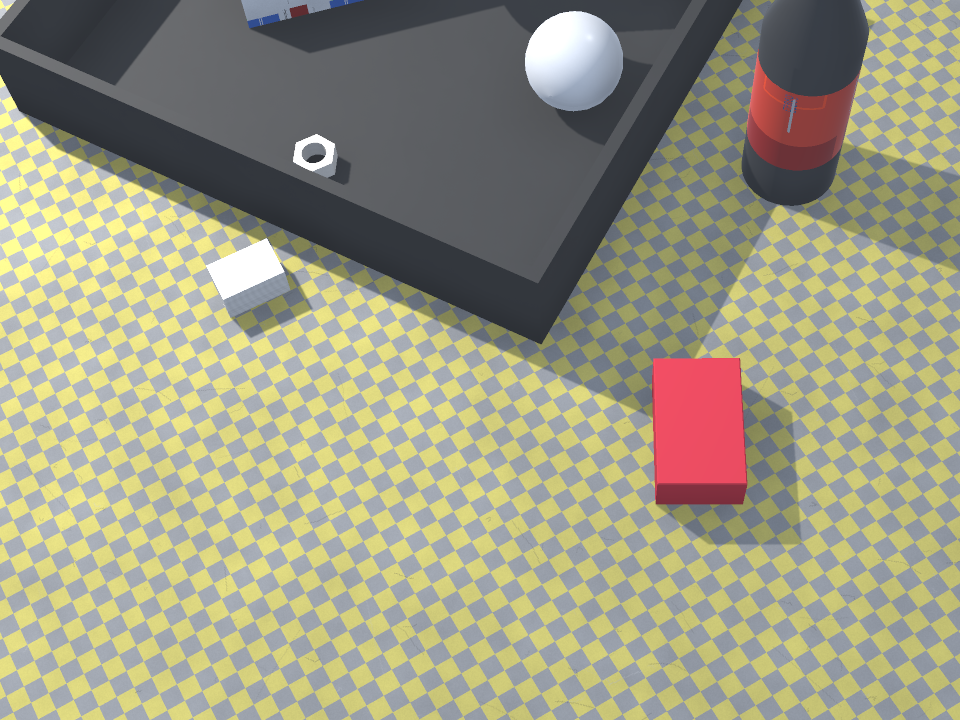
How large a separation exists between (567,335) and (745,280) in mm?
117

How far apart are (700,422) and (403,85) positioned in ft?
1.062

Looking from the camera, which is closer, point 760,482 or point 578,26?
point 760,482

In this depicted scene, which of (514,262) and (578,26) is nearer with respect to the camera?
(514,262)

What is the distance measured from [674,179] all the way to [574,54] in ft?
0.340

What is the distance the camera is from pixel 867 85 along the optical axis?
105.8 centimetres

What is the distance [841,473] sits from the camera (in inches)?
36.75

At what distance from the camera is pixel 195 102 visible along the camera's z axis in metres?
1.081

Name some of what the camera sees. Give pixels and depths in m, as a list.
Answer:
- ball (574, 61): 1.008 m

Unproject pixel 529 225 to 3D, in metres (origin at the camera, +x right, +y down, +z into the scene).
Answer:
(0.031, -0.086, 1.021)

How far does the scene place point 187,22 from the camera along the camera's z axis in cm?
111.3

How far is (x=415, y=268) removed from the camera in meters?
0.983

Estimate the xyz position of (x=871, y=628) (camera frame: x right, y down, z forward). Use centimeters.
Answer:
(21.7, 14.9, 89.0)

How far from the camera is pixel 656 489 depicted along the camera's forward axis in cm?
91.5

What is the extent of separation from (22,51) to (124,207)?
116 mm

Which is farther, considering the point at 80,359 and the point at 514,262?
the point at 80,359

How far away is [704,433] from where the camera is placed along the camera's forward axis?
36.09 inches

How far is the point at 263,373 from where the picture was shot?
0.987m
